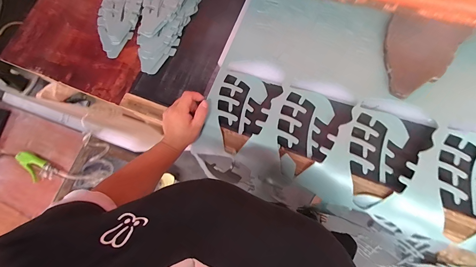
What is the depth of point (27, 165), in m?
0.88
